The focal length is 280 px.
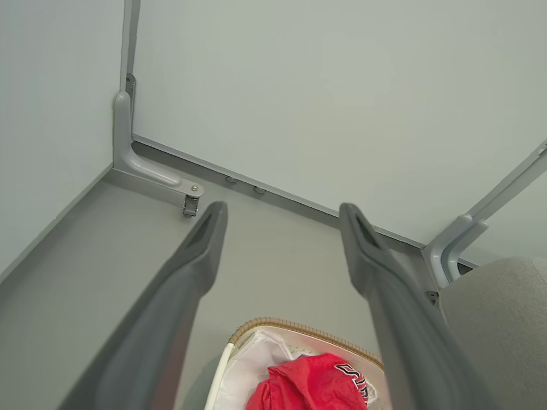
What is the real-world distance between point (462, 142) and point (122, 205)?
0.817 meters

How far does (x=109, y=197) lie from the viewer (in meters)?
0.650

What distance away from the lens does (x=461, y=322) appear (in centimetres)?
58.6

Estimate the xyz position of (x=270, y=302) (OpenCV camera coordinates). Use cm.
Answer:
(-0.6, 21.4, 62.3)

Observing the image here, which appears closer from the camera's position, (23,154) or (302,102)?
(23,154)

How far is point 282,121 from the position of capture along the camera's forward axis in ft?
2.144

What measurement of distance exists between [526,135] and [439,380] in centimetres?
82.5

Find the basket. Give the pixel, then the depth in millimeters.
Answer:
(303,329), 440 millimeters

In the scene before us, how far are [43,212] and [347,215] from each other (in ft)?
1.696

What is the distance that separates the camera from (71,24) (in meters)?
0.336

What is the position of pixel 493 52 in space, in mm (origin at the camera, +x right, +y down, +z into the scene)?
(437, -302, 524)

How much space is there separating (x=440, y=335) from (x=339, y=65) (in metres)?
0.606

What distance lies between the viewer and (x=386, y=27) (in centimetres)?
51.4

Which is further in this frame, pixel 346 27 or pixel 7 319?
pixel 346 27

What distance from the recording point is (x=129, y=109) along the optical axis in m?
0.541

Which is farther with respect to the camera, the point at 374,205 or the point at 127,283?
the point at 374,205

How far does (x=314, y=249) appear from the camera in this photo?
2.596 feet

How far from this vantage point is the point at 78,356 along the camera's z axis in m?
0.429
